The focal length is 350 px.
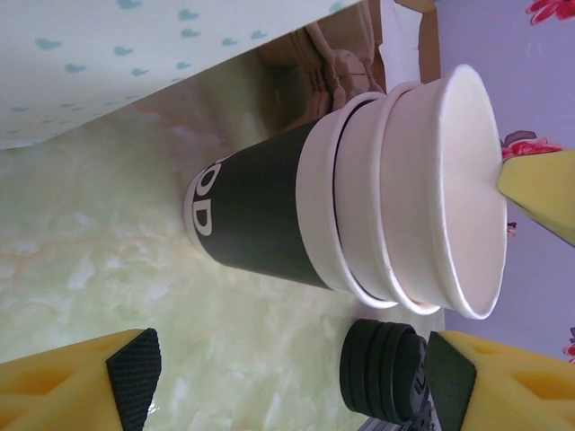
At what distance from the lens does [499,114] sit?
2.178ft

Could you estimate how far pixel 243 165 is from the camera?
16.5cm

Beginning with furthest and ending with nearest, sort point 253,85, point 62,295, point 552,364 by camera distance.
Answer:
point 253,85 → point 62,295 → point 552,364

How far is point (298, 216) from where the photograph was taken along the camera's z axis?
131 mm

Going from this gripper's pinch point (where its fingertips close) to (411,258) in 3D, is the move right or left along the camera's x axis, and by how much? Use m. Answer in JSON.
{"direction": "right", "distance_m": 0.036}

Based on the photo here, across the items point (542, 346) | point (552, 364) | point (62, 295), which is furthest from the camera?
point (542, 346)

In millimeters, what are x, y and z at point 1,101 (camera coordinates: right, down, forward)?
(-66, -26, 80)

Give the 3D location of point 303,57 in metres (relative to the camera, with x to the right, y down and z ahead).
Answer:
(0.010, -0.101, 0.224)

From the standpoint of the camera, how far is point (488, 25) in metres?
0.677

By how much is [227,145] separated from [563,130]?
0.649 meters

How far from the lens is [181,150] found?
200 mm

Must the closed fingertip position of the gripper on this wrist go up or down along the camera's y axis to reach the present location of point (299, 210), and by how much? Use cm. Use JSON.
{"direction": "up", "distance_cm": 3.2}

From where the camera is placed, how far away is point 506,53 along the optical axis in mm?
658

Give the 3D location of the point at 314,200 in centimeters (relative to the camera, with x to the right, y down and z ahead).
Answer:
(0.9, -0.5, 12.4)

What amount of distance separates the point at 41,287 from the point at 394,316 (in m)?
0.398

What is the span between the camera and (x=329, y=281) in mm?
132

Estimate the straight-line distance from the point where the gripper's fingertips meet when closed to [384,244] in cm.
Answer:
3.9

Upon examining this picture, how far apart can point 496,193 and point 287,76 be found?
0.624 ft

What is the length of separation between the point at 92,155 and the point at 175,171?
0.045 meters

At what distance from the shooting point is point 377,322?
34.7cm

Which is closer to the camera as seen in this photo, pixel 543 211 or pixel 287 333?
pixel 543 211

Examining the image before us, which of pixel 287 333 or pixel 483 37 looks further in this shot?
pixel 483 37

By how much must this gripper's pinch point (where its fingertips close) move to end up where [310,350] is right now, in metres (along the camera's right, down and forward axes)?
(0.018, 0.082, 0.197)

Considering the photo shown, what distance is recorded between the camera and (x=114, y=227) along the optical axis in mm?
167

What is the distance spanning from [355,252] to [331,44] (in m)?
0.229

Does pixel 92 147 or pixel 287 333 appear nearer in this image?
pixel 92 147

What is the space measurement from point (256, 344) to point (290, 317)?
41 mm
